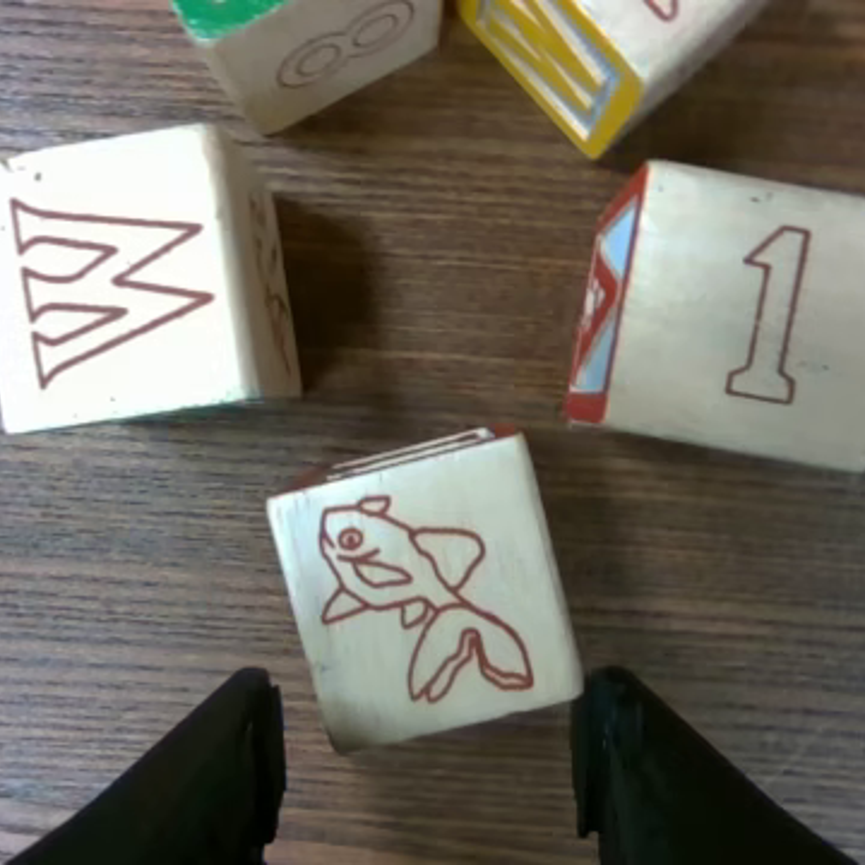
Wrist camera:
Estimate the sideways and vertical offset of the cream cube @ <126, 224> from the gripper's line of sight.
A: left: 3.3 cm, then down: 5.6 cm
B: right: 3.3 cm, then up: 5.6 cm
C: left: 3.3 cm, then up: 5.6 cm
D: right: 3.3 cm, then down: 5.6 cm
C: left: 3.3 cm, then up: 5.6 cm
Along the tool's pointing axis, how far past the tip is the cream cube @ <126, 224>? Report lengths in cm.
1.4 cm
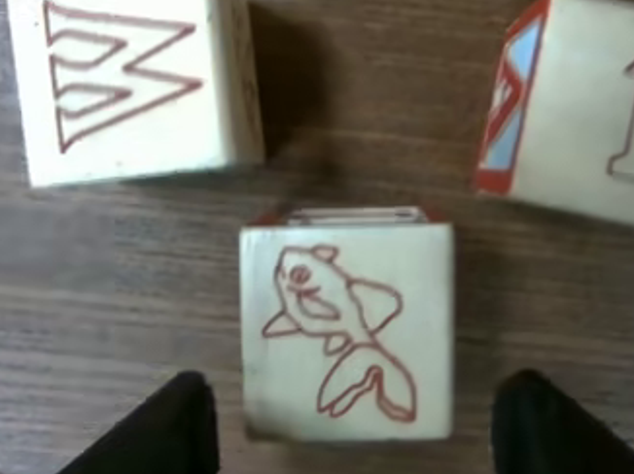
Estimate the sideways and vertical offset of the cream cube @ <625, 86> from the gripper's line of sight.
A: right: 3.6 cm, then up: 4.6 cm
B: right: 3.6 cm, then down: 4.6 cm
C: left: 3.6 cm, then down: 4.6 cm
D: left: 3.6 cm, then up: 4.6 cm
A: right: 3.6 cm, then up: 4.6 cm
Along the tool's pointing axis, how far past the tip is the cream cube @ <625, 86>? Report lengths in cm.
1.2 cm
